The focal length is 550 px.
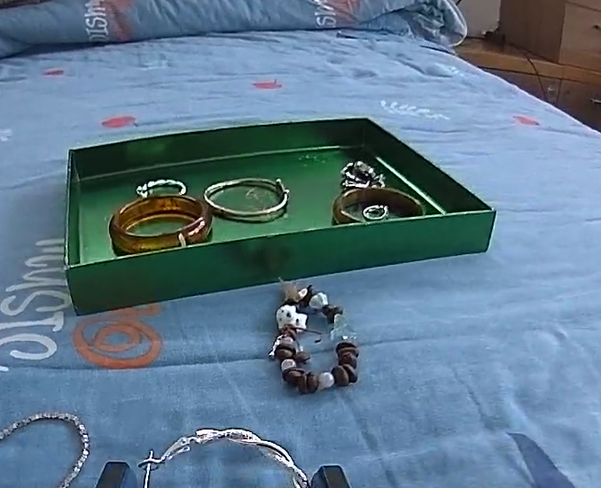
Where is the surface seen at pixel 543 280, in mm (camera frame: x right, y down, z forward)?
(180, 21, 374)

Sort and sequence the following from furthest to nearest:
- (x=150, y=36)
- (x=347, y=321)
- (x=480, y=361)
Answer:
(x=150, y=36), (x=347, y=321), (x=480, y=361)

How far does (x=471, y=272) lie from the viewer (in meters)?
0.376

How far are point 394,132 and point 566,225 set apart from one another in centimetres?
25.5

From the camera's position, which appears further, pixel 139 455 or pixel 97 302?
pixel 97 302

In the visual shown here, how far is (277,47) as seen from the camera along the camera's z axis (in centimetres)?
109.1

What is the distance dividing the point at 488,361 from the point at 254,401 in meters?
0.135

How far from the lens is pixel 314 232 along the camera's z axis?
1.125 ft

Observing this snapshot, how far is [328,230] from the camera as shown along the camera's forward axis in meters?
0.346

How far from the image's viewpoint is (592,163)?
2.042 ft

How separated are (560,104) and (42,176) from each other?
1704mm

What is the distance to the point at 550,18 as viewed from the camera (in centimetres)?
162.6

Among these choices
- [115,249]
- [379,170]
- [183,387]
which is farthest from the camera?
[379,170]

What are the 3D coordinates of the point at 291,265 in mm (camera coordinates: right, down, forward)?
(-6, 14, 348)

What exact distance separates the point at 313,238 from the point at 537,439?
18.0 centimetres

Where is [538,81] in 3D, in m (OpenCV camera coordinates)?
(0.787, -0.552, 1.627)

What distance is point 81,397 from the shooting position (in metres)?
0.257

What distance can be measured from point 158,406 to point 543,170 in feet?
1.634

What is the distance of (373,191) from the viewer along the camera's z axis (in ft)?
1.474

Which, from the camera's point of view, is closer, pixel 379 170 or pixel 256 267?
pixel 256 267

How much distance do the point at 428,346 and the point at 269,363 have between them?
0.092 m

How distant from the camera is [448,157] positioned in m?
0.580

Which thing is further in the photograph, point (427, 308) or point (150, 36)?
point (150, 36)
